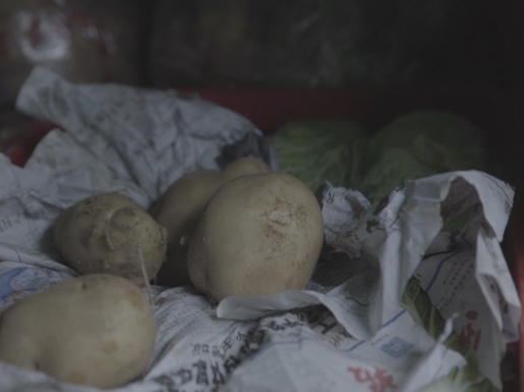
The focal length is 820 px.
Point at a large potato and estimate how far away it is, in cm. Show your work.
Pixel: (256, 238)
Edges: (194, 284), (314, 196)
Size in pixels = √((314 - 194)² + (284 - 196)²) = 149 px
Real size ≈ 10.1 cm
Depth = focal length × real size / size in pixels = 820 × 10.1 / 149 = 55.6 cm
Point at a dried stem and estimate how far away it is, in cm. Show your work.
Pixel: (144, 275)
Edges: (137, 243), (152, 305)
Size in pixels = √((152 - 137)² + (305 - 243)²) = 64 px
Real size ≈ 4.2 cm
Depth = focal length × real size / size in pixels = 820 × 4.2 / 64 = 53.8 cm
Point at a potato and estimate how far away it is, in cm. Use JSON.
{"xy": [77, 332], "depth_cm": 48.4}
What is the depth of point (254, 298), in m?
0.544
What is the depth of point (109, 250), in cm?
58.9
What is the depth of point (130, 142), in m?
0.768
